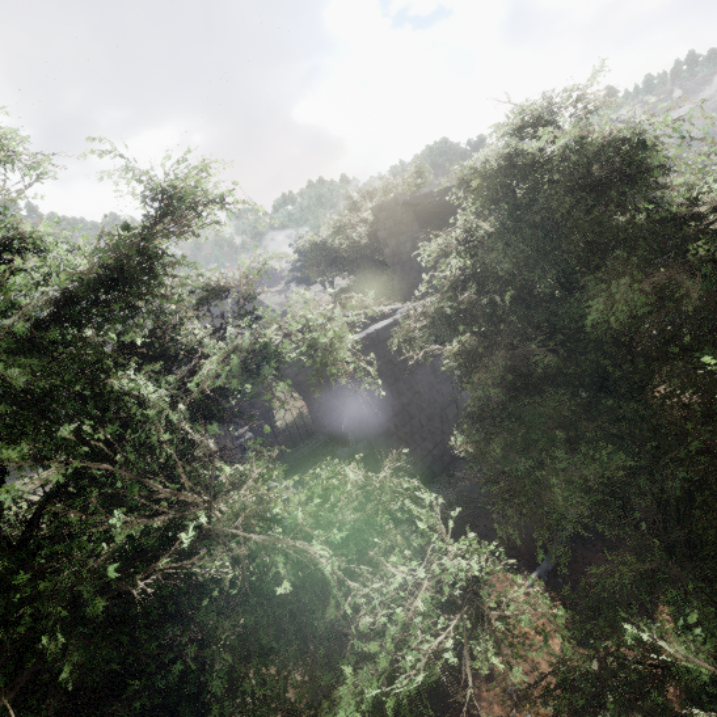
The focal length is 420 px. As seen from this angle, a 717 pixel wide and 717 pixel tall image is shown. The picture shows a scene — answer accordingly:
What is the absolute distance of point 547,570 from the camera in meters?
8.63

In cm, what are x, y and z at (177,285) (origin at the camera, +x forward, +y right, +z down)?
(632, -271, -111)

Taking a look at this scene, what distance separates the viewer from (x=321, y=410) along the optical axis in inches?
666

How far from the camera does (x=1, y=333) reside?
3298mm

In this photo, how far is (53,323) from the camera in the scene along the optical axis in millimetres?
3452

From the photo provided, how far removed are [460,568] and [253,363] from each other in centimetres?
252

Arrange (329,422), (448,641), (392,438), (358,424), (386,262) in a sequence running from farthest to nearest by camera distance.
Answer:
1. (386,262)
2. (329,422)
3. (392,438)
4. (358,424)
5. (448,641)

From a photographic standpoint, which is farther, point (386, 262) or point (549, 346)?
point (386, 262)

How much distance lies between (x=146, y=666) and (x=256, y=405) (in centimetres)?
1195

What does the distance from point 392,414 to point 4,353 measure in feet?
30.8

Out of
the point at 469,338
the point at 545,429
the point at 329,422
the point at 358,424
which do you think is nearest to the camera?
the point at 545,429

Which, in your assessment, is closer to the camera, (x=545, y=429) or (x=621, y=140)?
(x=621, y=140)

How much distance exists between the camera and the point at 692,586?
11.5 feet

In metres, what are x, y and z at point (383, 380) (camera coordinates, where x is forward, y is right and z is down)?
(11.49, 0.71, 0.60)

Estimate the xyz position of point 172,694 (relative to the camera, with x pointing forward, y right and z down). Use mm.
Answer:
(3081, -1303, 2359)

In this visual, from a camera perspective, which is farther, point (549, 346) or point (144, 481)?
point (549, 346)

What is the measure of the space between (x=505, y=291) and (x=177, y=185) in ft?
21.3

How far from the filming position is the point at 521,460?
516 centimetres

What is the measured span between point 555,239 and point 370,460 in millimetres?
7205

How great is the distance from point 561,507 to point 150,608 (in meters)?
3.95

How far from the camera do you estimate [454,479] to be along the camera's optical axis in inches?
485

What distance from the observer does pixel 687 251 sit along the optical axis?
15.6 feet

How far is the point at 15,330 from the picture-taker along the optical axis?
11.5ft
